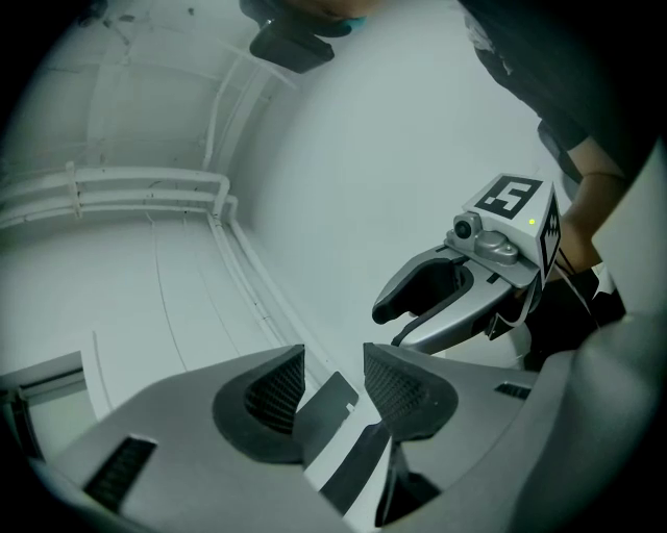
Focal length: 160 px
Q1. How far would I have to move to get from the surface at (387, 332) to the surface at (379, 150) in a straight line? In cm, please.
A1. approx 112.2 cm

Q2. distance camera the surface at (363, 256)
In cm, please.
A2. Depth: 93.2 cm.

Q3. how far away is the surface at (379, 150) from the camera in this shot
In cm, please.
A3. Around 81.6 cm.

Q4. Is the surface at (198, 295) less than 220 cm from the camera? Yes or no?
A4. yes

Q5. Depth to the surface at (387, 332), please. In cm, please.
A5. Roughly 89.1 cm.

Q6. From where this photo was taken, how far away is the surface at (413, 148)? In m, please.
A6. Around 0.727 m.

